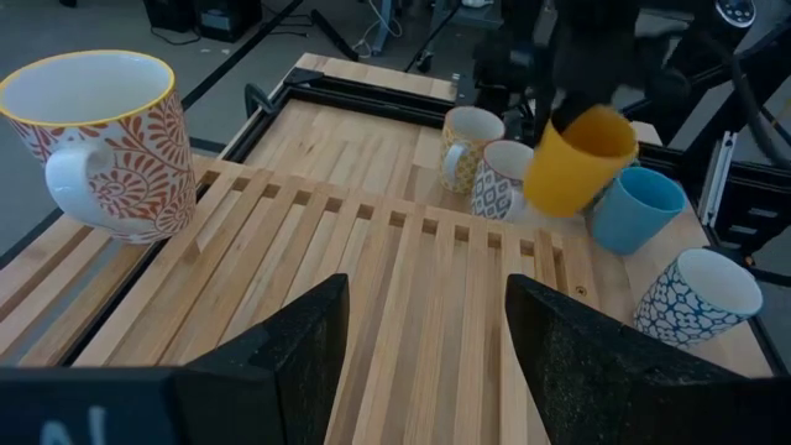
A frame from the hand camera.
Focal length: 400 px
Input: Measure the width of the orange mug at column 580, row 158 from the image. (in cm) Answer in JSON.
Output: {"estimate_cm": 8.4}
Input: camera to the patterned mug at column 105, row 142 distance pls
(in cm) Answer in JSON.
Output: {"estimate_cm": 20.9}
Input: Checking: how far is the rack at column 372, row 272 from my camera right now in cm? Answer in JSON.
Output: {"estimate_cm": 28.8}
